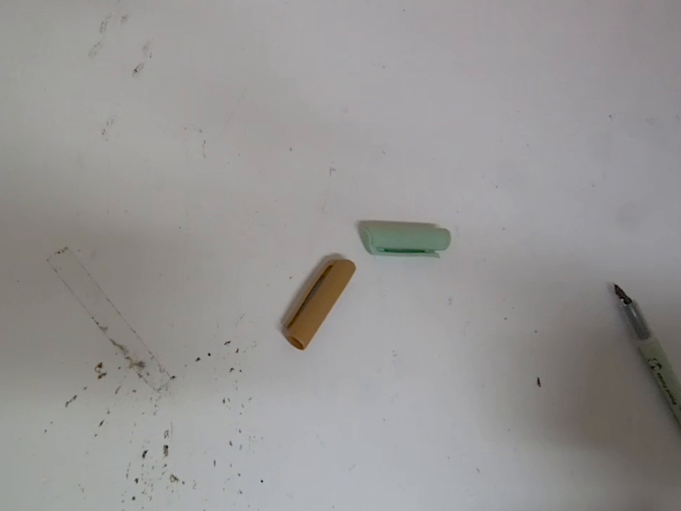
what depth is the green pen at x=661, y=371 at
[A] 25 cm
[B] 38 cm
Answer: B
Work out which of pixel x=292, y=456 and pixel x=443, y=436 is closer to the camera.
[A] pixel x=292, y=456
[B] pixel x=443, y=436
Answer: A
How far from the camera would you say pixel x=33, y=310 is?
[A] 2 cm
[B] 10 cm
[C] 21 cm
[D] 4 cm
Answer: C
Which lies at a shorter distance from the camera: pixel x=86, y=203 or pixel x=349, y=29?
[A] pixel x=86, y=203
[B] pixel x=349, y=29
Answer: A
